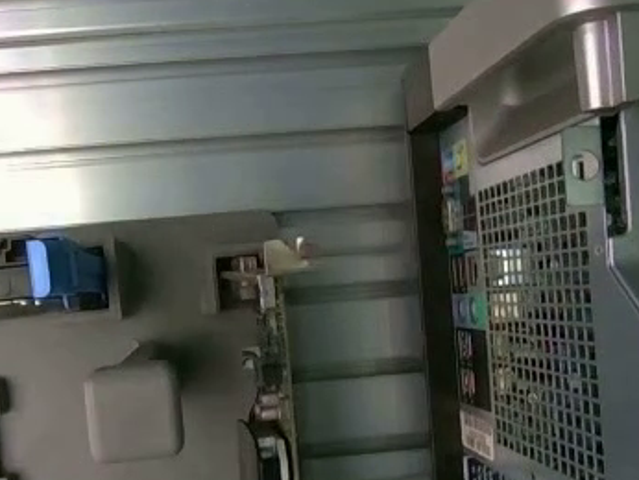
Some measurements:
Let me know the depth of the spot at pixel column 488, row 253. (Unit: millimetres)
The camera is 324 mm from the spot at pixel column 488, row 253.
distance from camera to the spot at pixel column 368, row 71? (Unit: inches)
I'd say 15 in.
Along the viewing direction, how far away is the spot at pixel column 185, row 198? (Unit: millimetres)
It's roughly 368 mm from the lens.
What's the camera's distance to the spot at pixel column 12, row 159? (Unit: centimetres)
The depth is 36 cm.
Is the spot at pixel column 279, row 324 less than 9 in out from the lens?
no
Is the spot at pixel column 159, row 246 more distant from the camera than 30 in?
no
